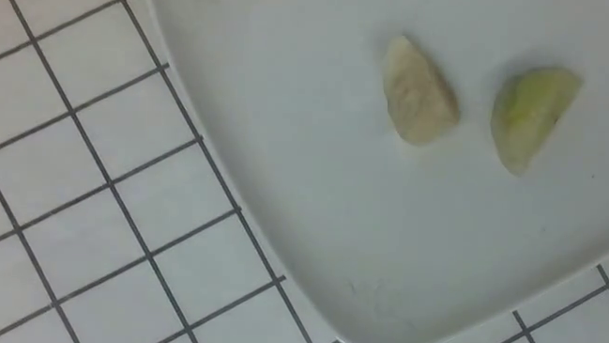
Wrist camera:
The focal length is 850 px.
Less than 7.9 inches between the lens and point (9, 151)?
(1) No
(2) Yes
1
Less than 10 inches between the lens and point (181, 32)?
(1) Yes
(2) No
2
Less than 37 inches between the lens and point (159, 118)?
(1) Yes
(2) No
1
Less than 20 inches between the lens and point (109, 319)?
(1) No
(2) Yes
2
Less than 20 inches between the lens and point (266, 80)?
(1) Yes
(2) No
1
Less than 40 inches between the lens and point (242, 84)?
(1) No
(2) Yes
2
